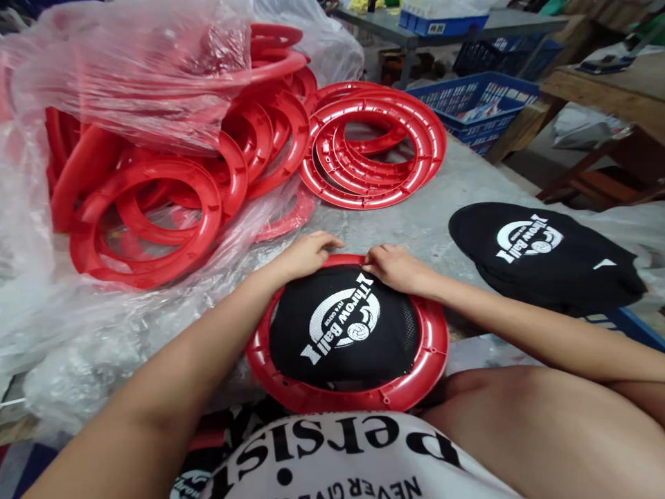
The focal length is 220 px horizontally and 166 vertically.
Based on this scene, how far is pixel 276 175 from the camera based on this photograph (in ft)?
1.347

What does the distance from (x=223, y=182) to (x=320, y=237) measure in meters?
0.291

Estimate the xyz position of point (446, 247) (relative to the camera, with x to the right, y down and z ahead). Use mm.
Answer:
(221, -5, 426)

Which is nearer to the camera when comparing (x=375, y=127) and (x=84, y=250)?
(x=84, y=250)

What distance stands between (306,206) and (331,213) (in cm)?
6.0

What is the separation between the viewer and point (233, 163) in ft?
1.236

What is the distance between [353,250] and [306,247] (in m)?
0.142

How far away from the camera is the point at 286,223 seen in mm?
432

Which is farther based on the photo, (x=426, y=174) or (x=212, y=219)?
(x=426, y=174)

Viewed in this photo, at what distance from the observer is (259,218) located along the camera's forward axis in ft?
1.297

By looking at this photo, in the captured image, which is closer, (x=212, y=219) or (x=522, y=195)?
(x=212, y=219)

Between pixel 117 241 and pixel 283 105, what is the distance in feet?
1.618

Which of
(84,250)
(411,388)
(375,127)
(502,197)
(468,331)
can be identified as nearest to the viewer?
(411,388)

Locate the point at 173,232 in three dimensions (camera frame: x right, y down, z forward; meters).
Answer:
(-0.308, -0.044, 0.418)

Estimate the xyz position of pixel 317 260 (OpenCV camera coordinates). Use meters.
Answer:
(-0.023, 0.021, 0.316)

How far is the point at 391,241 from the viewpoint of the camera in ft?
1.437

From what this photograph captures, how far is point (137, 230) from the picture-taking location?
0.429m

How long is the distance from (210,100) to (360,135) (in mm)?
448

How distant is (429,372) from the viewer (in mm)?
288

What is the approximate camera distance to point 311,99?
57.5 cm

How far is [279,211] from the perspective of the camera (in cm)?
42.8

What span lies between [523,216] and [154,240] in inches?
29.08

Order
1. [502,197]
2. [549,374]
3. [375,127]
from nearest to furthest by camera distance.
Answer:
[549,374], [502,197], [375,127]
